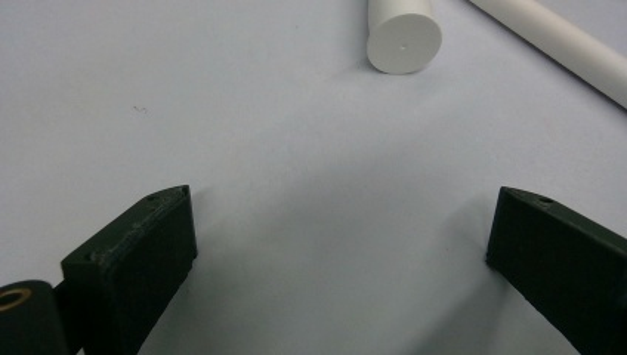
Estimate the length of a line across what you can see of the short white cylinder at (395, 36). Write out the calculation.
Physical size ~ 2.5 cm
Opposite edges: (370, 36), (441, 36)
Size in pixels = 441 - 370 = 71 px
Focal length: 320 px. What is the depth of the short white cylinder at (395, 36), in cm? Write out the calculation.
Distance = focal length * physical size / size in pixels = 320 * 2.5 / 71 = 11.3 cm
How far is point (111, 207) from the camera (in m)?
0.10
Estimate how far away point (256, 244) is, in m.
0.10
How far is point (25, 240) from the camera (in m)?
0.10
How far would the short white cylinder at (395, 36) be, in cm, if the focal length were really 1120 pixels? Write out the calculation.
Distance = focal length * physical size / size in pixels = 1120 * 2.5 / 71 = 39.4 cm
